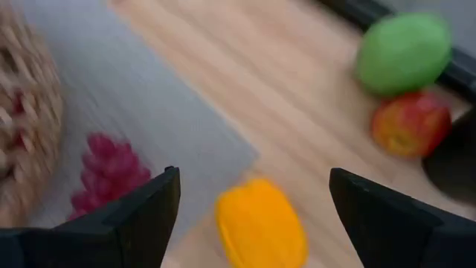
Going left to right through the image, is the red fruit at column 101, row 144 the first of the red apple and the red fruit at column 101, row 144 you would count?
yes

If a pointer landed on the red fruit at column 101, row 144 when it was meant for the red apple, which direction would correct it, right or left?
right

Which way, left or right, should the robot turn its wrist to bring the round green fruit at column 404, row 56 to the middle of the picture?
right

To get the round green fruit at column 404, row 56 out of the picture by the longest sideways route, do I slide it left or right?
left

